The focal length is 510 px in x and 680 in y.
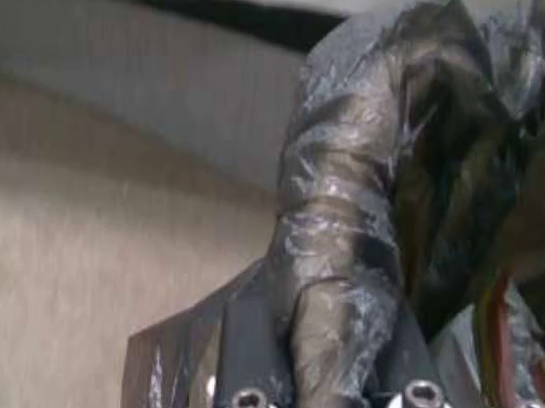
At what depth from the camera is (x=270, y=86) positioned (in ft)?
2.165

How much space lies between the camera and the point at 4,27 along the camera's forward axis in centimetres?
68.7

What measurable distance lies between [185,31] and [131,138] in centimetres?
15.7

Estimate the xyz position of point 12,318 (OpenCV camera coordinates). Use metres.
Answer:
(-0.290, 0.096, 0.555)

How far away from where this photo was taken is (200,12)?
630mm

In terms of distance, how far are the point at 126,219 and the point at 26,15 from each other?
237 millimetres

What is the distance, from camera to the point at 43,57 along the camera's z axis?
0.709 m

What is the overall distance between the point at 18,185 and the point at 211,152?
256 mm

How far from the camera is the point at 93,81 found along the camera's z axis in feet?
2.356

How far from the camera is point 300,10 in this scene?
598mm

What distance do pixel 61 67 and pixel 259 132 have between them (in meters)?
0.281

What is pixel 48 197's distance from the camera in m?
0.651

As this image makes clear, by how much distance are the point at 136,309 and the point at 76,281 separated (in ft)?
0.246

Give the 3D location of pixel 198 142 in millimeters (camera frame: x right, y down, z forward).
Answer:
(-105, -64, 734)

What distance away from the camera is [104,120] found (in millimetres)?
740

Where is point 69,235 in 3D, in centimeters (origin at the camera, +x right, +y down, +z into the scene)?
(-25.2, 3.0, 62.8)

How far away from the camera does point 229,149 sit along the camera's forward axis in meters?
0.728

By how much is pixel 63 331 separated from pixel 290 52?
36.0 cm
